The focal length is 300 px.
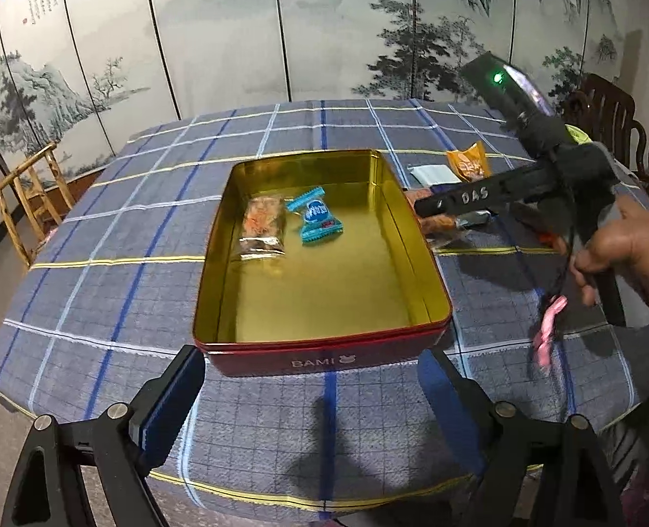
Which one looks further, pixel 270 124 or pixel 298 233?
pixel 270 124

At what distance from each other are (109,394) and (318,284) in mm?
218

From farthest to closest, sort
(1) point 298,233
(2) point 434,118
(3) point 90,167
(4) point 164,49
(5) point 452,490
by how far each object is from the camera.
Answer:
1. (3) point 90,167
2. (4) point 164,49
3. (2) point 434,118
4. (1) point 298,233
5. (5) point 452,490

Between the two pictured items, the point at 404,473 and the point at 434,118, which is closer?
the point at 404,473

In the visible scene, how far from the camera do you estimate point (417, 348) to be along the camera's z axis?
198 mm

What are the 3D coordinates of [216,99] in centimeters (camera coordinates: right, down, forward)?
(-44.2, -68.6, 104.5)

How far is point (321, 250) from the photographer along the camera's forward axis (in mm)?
294

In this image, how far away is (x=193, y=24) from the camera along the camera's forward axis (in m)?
0.779

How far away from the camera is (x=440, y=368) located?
8.7 centimetres

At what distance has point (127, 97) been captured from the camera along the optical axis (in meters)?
0.977

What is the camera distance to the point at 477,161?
1.105ft

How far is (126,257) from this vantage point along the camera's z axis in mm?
303

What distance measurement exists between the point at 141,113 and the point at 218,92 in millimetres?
404

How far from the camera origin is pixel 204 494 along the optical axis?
0.147 m

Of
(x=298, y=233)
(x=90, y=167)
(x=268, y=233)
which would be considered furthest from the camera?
(x=90, y=167)

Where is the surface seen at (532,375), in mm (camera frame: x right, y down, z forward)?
(173, 91, 189)

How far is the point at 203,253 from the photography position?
0.300 m

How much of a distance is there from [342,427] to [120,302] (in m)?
0.251

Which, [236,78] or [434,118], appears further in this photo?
[236,78]

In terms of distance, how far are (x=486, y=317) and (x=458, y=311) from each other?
28 mm

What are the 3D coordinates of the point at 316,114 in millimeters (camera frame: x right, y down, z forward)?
(-14, -308, 559)

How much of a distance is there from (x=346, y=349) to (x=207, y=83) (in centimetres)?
122.8

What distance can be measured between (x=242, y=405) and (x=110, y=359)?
14.2cm
